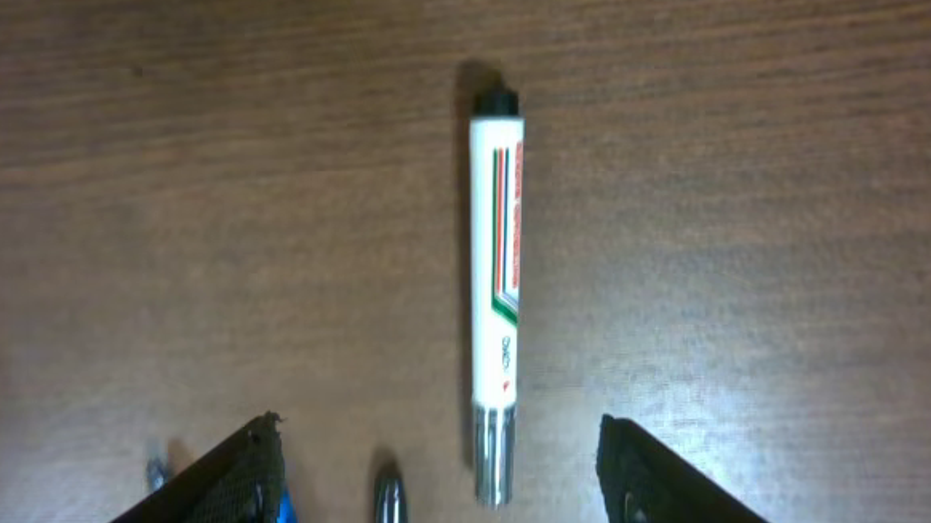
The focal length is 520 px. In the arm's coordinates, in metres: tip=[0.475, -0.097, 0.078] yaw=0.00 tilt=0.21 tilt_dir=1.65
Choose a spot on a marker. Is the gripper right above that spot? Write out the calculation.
Marker: at (495, 287)
Spot straight below the gripper: (449, 299)
Offset right in the image ≈ 0.014 m
Offset up in the image ≈ 0.009 m
Image right, in the arm's axes = (cos(yaw), sin(yaw)) = (cos(0.00), sin(0.00)) = (1.000, 0.000)
Image up, in the arm's axes = (-sin(yaw), cos(yaw)) = (0.000, 1.000)
Move = offset right × image right + offset up × image up = 0.014 × (1.000, 0.000) + 0.009 × (0.000, 1.000) = (0.014, 0.009) m
Target = tip + move = (0.475, -0.097) + (0.014, 0.009) = (0.489, -0.088) m
Length of the move = √(0.014² + 0.009²) = 0.017 m
Lined up (within 0.02 m)? 0.017 < 0.02, so yes
